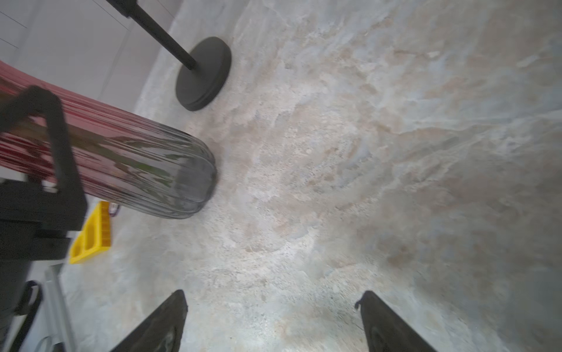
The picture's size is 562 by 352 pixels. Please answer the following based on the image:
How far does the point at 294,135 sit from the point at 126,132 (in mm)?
167

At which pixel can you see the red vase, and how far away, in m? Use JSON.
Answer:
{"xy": [137, 164], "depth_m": 0.191}

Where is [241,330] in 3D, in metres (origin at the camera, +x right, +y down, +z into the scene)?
(-0.031, 0.136, 0.197)

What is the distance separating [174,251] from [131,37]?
487 mm

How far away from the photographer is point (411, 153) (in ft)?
0.515

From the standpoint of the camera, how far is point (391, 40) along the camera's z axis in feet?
0.613

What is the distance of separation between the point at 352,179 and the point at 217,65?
262 millimetres

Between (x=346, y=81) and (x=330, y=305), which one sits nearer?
(x=330, y=305)

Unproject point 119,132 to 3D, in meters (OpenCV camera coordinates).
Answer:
(-0.143, -0.045, 0.183)

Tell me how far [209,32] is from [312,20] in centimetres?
22.2

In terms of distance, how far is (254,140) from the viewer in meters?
0.248

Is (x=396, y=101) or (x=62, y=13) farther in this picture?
(x=62, y=13)

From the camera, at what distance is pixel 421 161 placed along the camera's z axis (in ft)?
0.501

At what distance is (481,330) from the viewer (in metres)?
0.118

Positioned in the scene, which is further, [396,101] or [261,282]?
[261,282]

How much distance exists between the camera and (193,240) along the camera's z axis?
0.861 ft

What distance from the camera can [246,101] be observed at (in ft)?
0.895

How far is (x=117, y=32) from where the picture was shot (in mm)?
440
